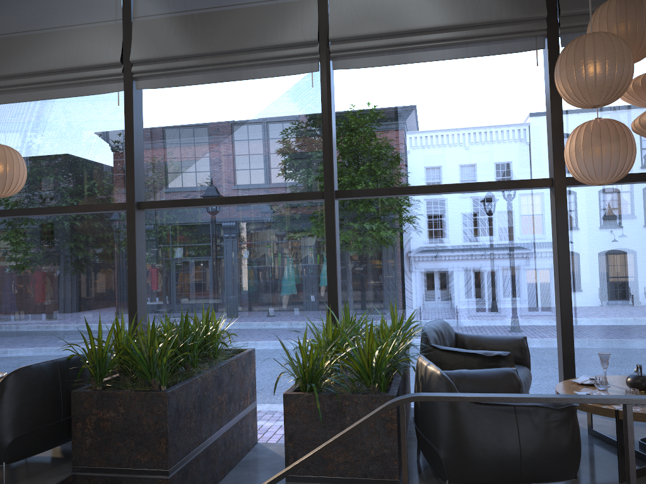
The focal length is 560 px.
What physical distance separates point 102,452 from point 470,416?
2.41 m

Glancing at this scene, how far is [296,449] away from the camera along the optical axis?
345 centimetres

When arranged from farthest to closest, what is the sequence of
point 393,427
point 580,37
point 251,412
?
point 251,412 > point 580,37 > point 393,427

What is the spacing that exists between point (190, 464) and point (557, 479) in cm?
239

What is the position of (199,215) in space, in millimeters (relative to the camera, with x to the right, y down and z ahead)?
(-4876, -1055, 22004)

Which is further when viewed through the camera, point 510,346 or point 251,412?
point 251,412

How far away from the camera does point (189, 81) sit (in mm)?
5669

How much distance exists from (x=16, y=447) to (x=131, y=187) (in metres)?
2.88

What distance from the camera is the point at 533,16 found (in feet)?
16.3

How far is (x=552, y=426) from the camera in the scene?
2924 millimetres

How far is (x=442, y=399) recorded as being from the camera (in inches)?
79.1

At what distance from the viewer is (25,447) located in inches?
141

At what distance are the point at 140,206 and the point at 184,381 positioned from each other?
2.43 metres

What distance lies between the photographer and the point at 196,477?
13.1 ft

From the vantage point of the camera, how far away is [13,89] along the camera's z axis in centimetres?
603

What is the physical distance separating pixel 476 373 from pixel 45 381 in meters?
2.88

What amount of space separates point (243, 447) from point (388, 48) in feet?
12.8

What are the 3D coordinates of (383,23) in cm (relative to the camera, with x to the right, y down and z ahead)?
(56, -205, 524)

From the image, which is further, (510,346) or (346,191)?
(346,191)

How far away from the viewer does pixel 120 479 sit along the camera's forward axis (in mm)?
3672

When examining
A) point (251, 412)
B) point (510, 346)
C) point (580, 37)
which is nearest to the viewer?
point (580, 37)

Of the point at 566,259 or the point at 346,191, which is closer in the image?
the point at 566,259

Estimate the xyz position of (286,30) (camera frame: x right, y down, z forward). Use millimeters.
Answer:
(-358, -2053, 5426)
